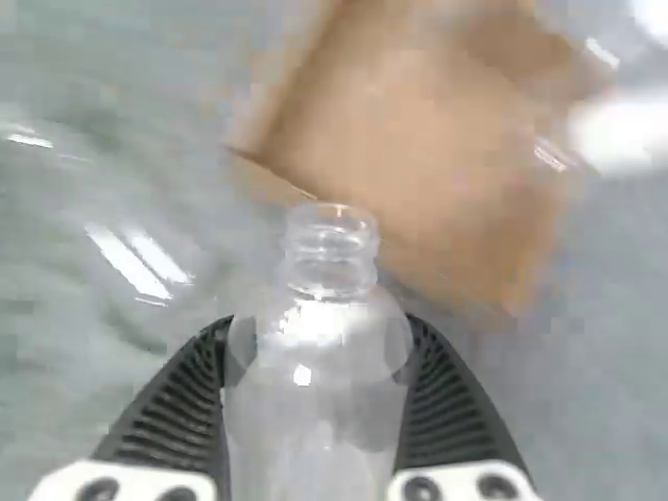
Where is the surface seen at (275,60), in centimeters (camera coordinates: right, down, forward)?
(-4.0, -11.2, 27.6)

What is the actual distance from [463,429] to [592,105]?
330mm

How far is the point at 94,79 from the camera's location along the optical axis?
242 mm

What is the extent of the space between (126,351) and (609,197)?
319mm

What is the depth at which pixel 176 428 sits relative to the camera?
0.088 meters

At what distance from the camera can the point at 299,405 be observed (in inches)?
4.05

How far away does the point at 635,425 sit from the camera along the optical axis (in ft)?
0.969

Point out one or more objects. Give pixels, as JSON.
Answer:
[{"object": "clear bottle", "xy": [331, 252]}]

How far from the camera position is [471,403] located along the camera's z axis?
3.65 inches

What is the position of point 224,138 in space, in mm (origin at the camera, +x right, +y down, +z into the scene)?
(-66, -63, 262)

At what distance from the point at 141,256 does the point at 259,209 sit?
0.066 metres

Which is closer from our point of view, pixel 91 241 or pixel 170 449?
pixel 170 449

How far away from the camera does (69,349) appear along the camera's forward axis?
9.02 inches

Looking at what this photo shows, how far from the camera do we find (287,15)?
0.915 feet

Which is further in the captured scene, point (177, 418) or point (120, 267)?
point (120, 267)

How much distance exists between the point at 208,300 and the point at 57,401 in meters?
0.083

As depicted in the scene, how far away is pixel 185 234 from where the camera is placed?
0.816ft

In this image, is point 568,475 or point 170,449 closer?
point 170,449
